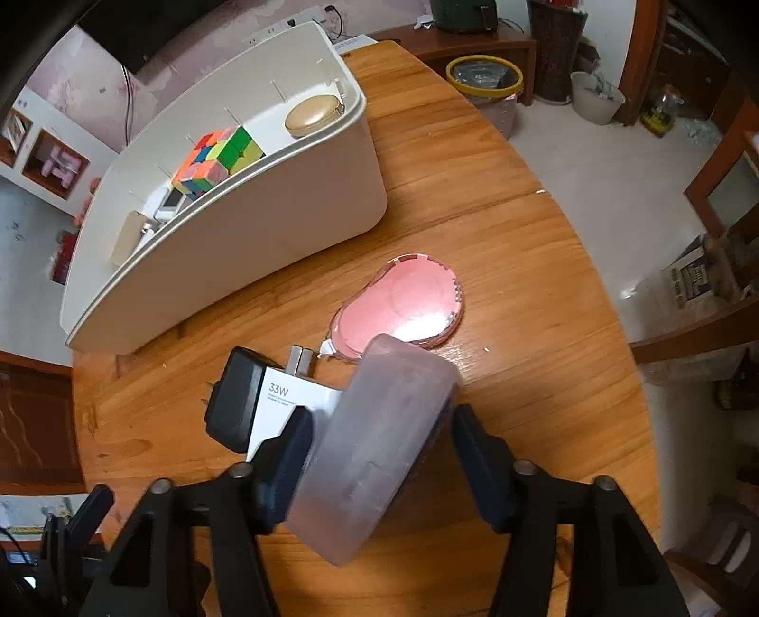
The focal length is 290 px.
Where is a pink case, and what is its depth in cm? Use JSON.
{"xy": [403, 303], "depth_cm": 13.9}
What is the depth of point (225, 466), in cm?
16.3
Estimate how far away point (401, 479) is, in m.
0.085
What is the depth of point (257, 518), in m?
0.062
